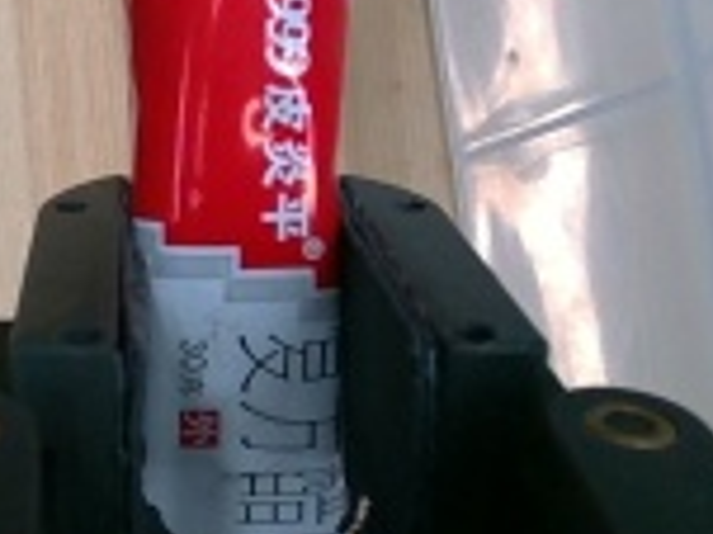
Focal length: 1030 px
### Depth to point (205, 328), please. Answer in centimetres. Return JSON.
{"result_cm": 9.0}

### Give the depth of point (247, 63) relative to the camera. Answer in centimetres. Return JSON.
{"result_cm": 8.7}

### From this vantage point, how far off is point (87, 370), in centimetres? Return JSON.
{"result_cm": 7.3}

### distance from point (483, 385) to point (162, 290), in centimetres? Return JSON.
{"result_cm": 2.9}

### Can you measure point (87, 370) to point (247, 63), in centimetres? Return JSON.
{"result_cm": 3.1}

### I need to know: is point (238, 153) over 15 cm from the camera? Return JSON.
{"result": false}

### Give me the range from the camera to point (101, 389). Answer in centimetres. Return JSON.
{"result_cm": 7.4}

